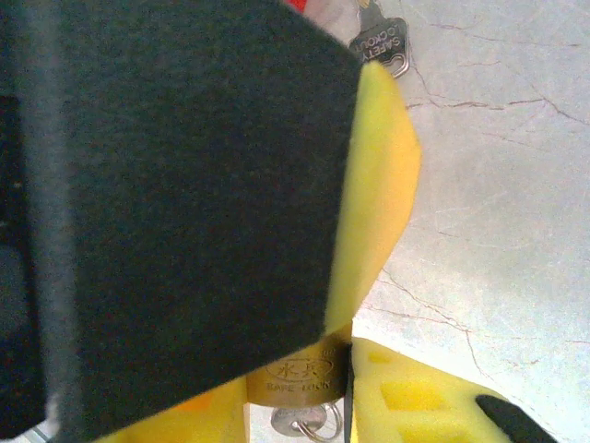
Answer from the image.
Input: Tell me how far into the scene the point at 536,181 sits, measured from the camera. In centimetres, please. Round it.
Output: About 12 centimetres
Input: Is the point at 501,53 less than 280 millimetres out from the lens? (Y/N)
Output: Y
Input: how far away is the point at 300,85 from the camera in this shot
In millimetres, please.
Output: About 38 millimetres
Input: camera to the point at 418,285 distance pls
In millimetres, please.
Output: About 145 millimetres
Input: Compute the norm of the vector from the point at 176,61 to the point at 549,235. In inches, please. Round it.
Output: About 5 inches
